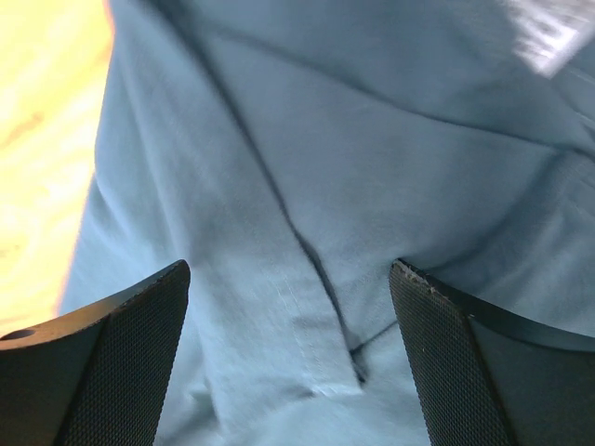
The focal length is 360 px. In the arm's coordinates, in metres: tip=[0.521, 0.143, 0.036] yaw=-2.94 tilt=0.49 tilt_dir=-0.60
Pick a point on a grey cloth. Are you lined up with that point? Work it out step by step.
Grey cloth: pixel (292, 146)
Where the gripper would land: (295, 262)
Gap right in the image: about -0.003 m
Gap up in the image: about 0.050 m
Image right, in the arm's axes = (cos(yaw), sin(yaw)) = (cos(-2.94), sin(-2.94)) = (-0.980, -0.200)
Image up, in the arm's axes = (-sin(yaw), cos(yaw)) = (0.200, -0.980)
Move = gap right * image right + gap up * image up = -0.003 * (-0.980, -0.200) + 0.050 * (0.200, -0.980) = (0.013, -0.048) m
Target = tip + move = (0.521, 0.143) + (0.013, -0.048) = (0.534, 0.095) m
Length of the move = sqrt(0.013^2 + (-0.048)^2) = 0.050 m
Lined up (within 0.02 m)? 0.050 >= 0.02, so no
